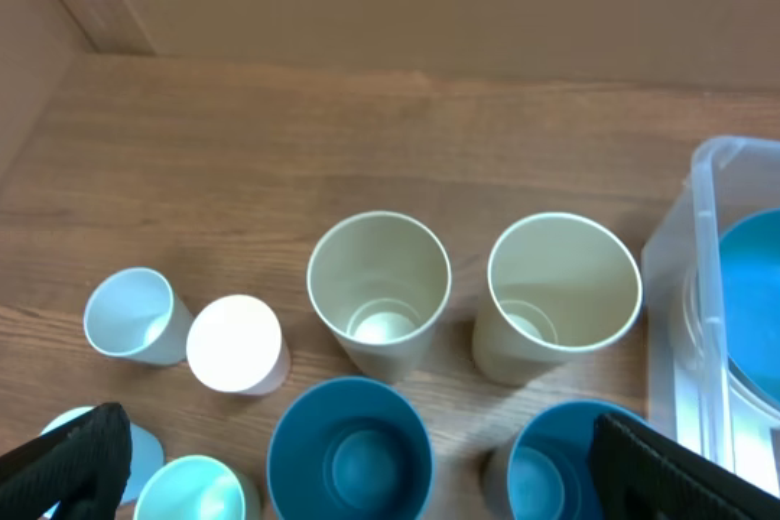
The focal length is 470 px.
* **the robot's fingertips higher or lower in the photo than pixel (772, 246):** Lower.
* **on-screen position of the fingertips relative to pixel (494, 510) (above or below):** Above.
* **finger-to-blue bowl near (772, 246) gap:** 45 cm.
